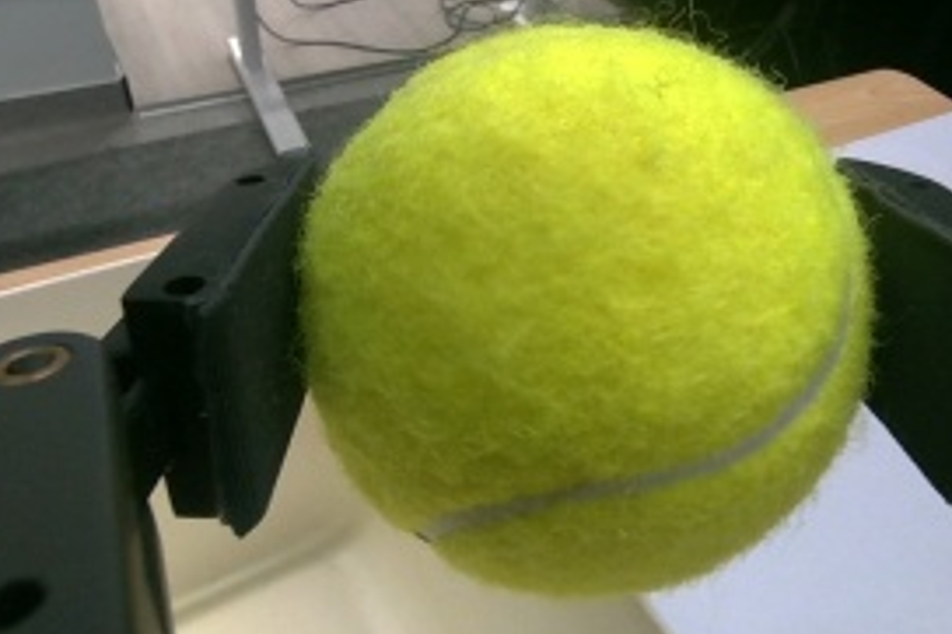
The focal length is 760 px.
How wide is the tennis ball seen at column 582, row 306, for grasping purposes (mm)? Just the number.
68

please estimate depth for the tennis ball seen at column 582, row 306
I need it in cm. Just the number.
7.8

